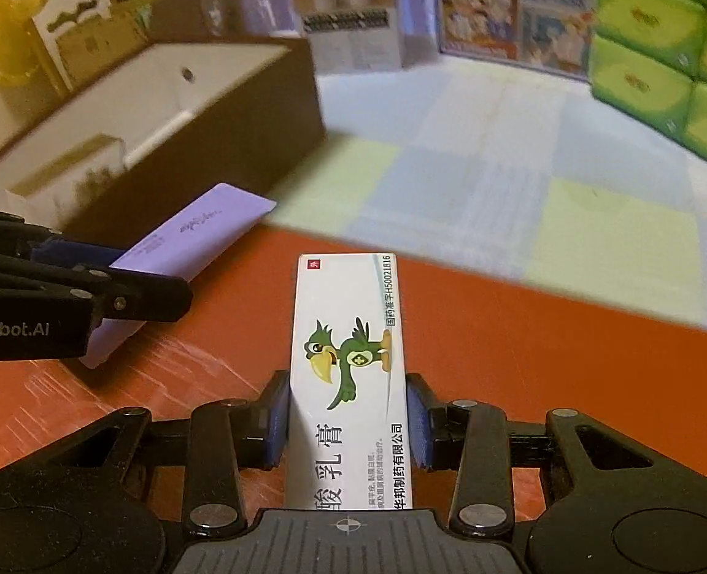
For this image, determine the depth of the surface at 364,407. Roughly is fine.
That's 13 cm.

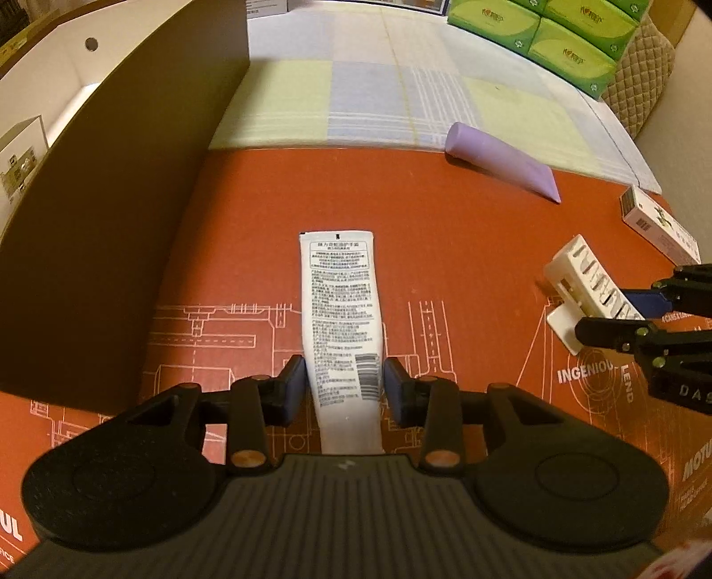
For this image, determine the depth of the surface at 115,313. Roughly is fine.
That's 13 cm.

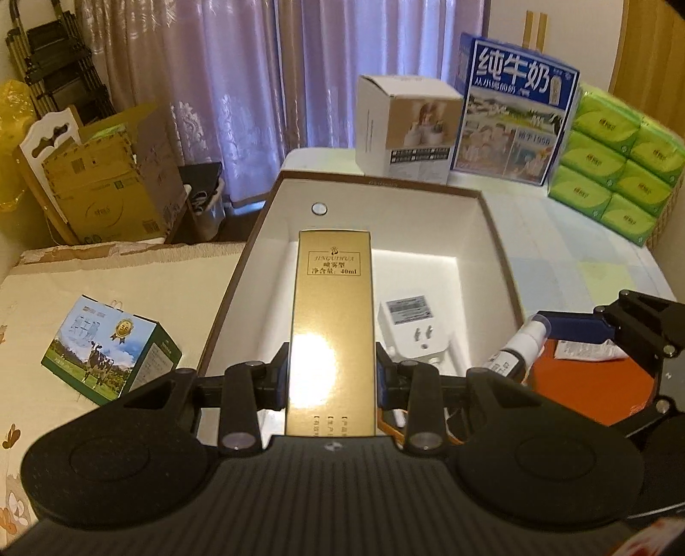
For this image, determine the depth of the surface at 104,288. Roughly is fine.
That's 76 cm.

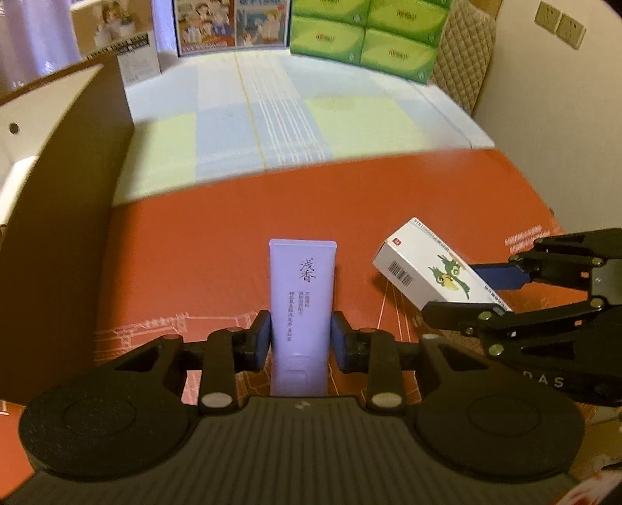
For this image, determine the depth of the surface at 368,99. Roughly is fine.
That's 39 cm.

